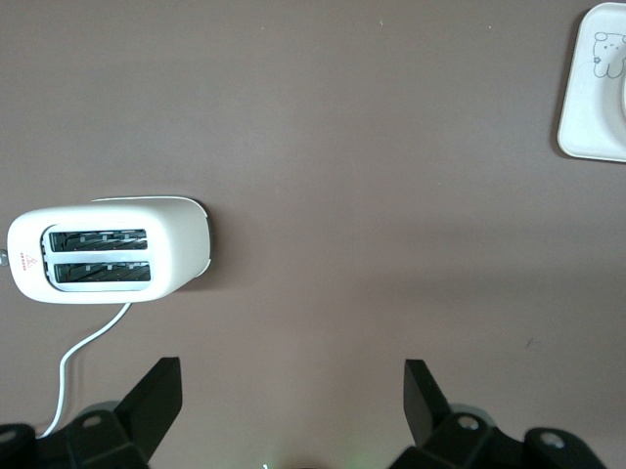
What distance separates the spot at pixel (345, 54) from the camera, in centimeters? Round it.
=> Close to 58 centimeters.
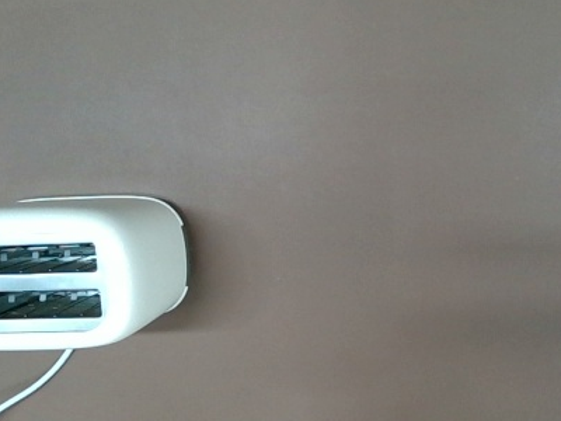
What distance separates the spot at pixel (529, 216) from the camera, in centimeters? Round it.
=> Close to 59 centimeters.
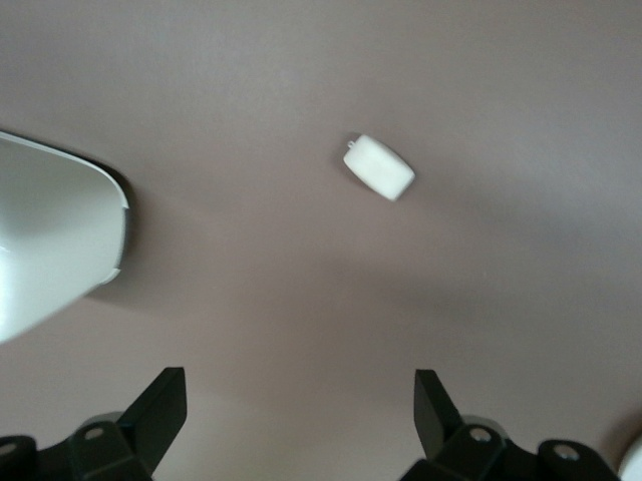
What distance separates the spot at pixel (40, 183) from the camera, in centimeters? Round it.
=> Close to 35 centimeters.
